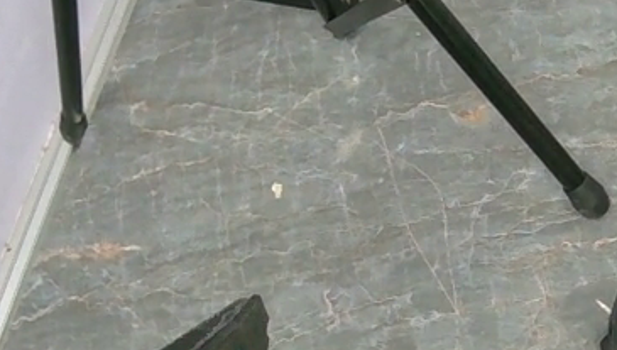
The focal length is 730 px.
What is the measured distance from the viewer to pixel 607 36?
421mm

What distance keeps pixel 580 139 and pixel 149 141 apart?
27.4cm

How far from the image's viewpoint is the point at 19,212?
0.527 m

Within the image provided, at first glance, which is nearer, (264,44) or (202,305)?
(202,305)

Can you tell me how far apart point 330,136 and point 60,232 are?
18.3 centimetres

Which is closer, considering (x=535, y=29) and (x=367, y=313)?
(x=367, y=313)

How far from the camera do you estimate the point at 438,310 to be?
0.388m

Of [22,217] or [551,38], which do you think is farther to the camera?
[22,217]

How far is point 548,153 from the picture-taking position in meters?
0.355

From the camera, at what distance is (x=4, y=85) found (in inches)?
21.65

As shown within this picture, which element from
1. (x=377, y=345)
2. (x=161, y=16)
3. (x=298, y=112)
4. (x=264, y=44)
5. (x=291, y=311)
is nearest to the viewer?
(x=377, y=345)

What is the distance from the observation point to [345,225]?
42.9 cm

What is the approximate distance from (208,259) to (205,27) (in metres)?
0.170

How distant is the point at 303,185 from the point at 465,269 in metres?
0.114

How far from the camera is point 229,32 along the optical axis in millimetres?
520

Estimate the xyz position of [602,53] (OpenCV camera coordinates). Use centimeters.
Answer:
(17.5, -7.3, 41.8)

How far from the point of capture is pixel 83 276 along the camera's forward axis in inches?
18.76

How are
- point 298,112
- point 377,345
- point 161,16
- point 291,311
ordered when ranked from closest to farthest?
1. point 377,345
2. point 291,311
3. point 298,112
4. point 161,16

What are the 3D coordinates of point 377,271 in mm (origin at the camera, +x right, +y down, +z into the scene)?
(40, 54, 410)

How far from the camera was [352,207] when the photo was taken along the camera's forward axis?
432 mm

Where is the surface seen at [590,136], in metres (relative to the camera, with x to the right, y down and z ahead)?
(0.160, -0.023, 0.399)

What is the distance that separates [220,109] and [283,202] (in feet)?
0.275

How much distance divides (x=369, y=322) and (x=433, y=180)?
90 mm
